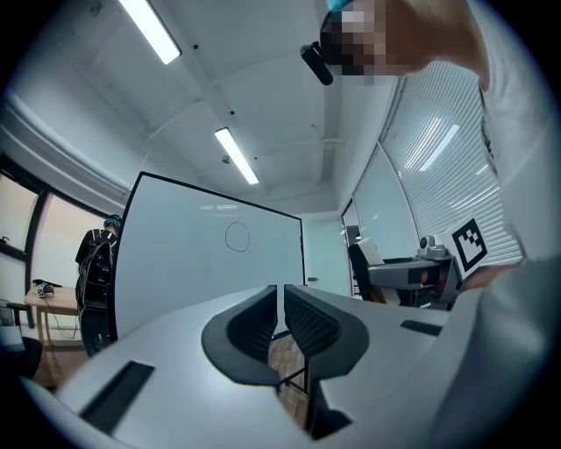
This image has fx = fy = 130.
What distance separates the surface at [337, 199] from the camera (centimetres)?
Roughly 289.4 centimetres.
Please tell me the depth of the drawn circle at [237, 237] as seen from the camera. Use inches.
29.3 inches, roughly.
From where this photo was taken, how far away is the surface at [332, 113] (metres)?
That's 1.640 metres.
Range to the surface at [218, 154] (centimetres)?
Close to 214.5 centimetres.
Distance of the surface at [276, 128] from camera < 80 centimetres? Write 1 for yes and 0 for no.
0
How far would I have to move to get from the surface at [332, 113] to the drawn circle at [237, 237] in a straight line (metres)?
Around 2.284 metres.
